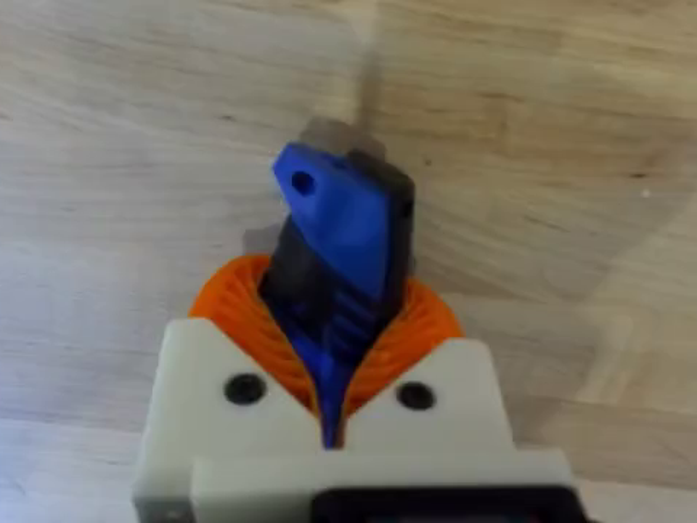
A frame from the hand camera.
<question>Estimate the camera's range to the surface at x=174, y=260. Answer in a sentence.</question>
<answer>The surface at x=174, y=260 appears at a camera distance of 21.0 centimeters.</answer>
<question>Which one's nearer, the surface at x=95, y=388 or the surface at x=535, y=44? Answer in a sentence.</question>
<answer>Looking at the surface at x=95, y=388 and the surface at x=535, y=44, the camera sits closer to the surface at x=535, y=44.</answer>
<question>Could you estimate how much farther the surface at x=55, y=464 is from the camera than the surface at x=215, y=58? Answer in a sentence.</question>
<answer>With the surface at x=215, y=58 set to zero depth, the surface at x=55, y=464 sits at 6.7 centimeters.</answer>
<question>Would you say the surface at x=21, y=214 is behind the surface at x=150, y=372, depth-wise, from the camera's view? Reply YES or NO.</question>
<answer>NO</answer>
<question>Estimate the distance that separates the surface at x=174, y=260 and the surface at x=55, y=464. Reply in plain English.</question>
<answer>Straight-line distance, the surface at x=174, y=260 to the surface at x=55, y=464: 12.5 centimeters.</answer>
